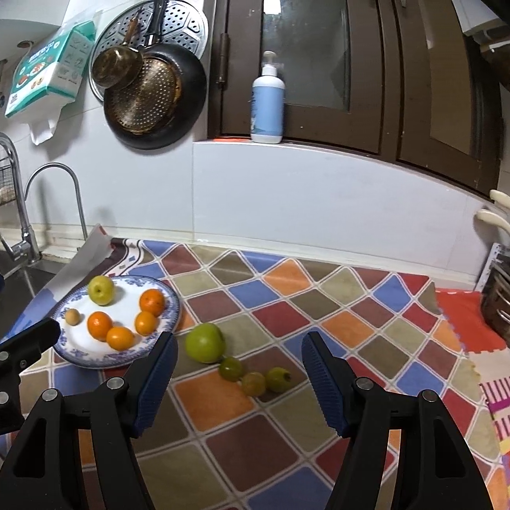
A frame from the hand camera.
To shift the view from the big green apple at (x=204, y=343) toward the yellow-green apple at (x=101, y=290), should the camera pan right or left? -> left
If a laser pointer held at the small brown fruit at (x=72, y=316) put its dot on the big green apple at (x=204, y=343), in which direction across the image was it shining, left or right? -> right
